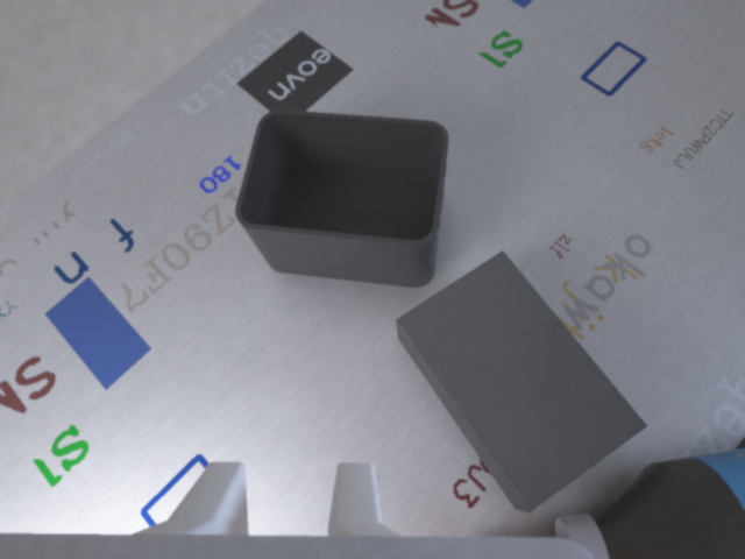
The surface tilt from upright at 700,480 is 43 deg.
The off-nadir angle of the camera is 21 deg.
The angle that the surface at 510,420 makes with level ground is 0 deg.
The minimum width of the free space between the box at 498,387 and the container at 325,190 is 2 cm.
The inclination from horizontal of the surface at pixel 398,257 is 90 deg.
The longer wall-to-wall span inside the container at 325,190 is 10 cm.
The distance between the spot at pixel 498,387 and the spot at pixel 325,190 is 17 cm.
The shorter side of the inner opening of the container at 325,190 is 7 cm.
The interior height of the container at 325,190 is 6 cm.
